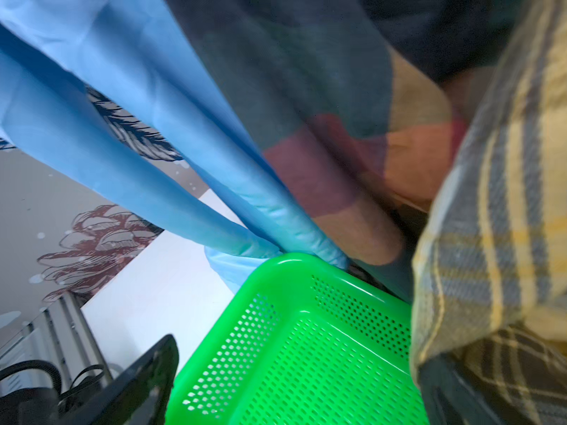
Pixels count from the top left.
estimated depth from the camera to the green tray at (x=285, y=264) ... 12.2 inches.
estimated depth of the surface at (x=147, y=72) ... 5.1 inches.
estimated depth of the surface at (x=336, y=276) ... 10.9 inches.
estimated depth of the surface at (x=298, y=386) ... 12.0 inches.
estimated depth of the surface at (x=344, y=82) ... 3.9 inches.
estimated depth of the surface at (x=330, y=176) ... 5.2 inches.
